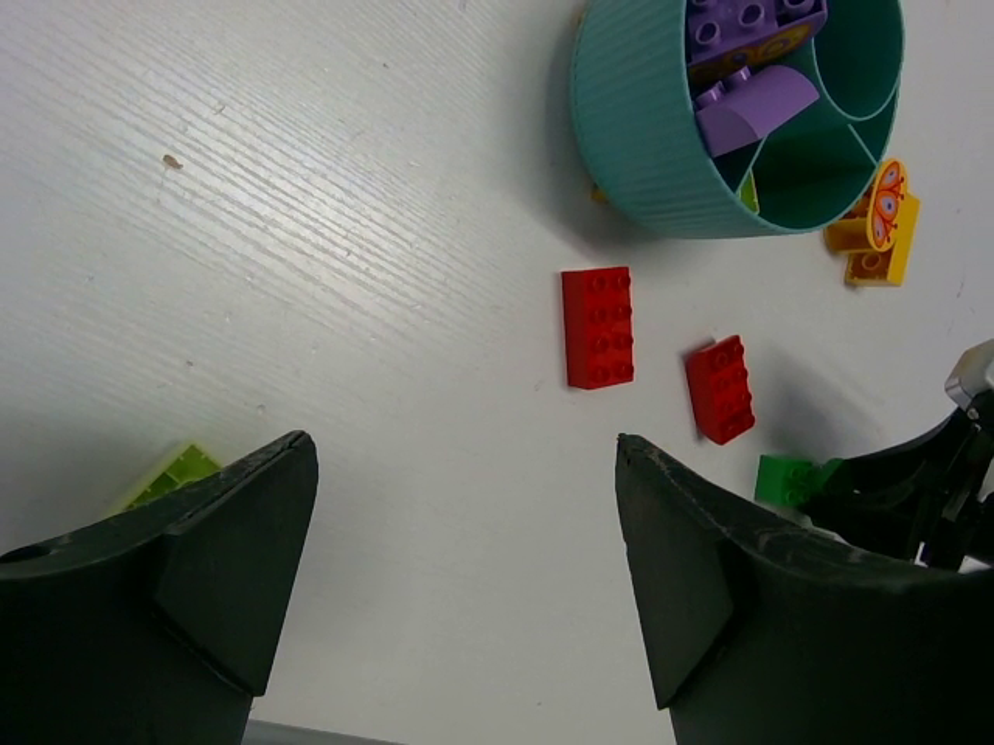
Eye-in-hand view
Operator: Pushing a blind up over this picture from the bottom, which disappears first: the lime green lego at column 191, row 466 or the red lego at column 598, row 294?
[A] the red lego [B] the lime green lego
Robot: B
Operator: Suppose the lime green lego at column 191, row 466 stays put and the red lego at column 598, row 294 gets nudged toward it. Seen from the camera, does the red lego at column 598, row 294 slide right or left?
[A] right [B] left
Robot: B
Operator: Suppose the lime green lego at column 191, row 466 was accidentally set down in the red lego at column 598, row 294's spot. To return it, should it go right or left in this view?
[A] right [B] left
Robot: B
